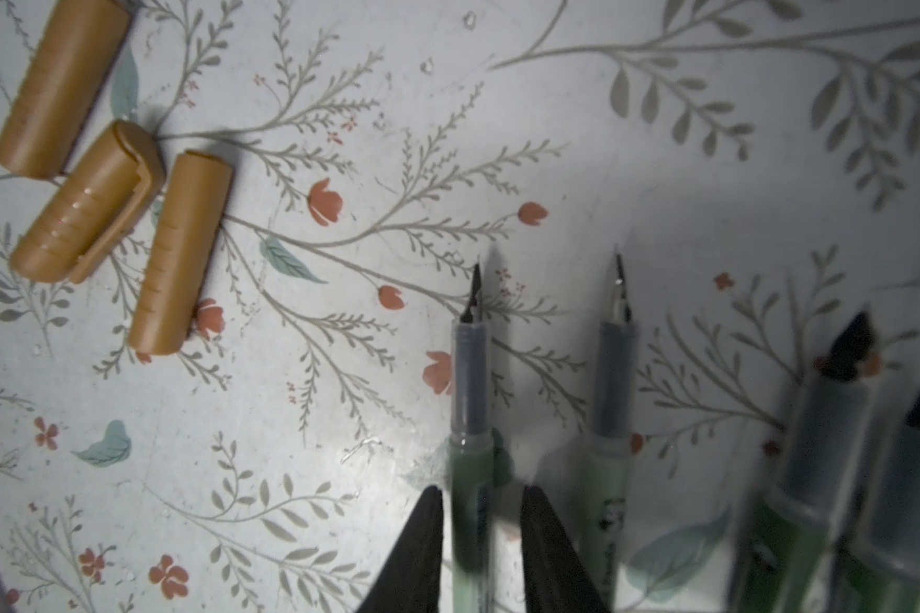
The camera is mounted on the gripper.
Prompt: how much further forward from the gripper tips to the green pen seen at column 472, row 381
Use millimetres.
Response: In the gripper's forward direction, the gap from the tips to the green pen seen at column 472, row 381 measures 11 millimetres.

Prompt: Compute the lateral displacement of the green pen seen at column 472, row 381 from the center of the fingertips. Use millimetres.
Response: The sideways correction needed to align the end effector with the green pen seen at column 472, row 381 is 5 millimetres to the left.

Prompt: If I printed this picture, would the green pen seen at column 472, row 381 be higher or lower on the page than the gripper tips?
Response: In the picture, the green pen seen at column 472, row 381 appears higher than the gripper tips.

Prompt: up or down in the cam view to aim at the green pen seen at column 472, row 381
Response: In the camera picture, the jaws need to travel toward the green pen seen at column 472, row 381 by going up.

